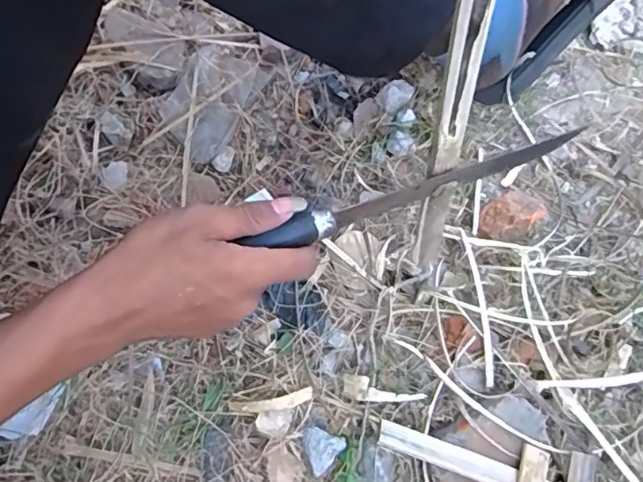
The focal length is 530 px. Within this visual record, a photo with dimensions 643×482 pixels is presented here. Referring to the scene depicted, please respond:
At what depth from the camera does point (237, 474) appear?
0.394m

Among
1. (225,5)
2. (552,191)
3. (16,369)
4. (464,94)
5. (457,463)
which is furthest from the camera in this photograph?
(552,191)

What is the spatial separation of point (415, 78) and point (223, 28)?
216 millimetres

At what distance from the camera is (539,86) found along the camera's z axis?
57.1 cm

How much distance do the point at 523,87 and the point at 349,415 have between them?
364mm

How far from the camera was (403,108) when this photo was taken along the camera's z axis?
51.1cm

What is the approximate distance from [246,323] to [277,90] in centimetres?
25.3

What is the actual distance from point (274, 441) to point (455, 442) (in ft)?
0.450

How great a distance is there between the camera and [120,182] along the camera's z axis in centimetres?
50.5

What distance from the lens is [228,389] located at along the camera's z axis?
1.382 feet

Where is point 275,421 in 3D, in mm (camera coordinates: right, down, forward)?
(-35, 138, 404)

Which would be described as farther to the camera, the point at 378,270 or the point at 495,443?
the point at 378,270

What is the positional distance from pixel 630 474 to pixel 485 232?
0.224 metres

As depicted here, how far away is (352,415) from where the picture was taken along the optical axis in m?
0.415

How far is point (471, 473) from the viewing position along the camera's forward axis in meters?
0.391

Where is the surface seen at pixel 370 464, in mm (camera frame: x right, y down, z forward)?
(37, 168, 398)

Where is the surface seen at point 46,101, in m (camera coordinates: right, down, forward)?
(-0.174, -0.089, 0.335)

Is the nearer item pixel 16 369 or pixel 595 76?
pixel 16 369

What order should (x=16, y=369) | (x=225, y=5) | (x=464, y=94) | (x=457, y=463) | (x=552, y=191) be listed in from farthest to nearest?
(x=552, y=191)
(x=457, y=463)
(x=225, y=5)
(x=464, y=94)
(x=16, y=369)

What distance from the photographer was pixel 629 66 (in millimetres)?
574

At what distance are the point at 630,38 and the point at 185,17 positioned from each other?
1.615ft

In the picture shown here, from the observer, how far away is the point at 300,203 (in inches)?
13.20

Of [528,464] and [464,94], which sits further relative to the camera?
[528,464]
